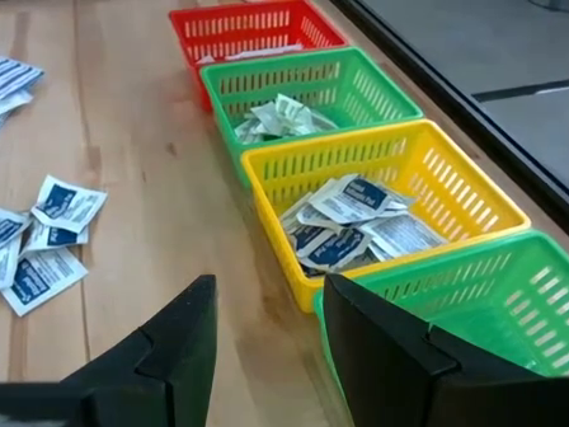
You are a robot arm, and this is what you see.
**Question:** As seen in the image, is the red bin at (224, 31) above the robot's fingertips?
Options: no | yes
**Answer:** yes

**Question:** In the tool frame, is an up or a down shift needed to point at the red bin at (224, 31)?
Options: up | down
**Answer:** up

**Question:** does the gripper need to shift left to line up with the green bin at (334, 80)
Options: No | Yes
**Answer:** No

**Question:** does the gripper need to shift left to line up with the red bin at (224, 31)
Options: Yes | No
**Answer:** Yes

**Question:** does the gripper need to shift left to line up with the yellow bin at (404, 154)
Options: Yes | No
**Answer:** No

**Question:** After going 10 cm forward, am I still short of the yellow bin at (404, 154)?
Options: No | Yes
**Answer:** Yes

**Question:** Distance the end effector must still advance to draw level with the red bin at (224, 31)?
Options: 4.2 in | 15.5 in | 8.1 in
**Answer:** 15.5 in

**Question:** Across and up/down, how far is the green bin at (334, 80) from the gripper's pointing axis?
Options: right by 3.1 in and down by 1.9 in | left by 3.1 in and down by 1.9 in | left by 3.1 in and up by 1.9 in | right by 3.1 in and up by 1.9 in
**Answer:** right by 3.1 in and up by 1.9 in

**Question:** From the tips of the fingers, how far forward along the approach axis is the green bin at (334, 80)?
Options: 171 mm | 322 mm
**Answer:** 322 mm

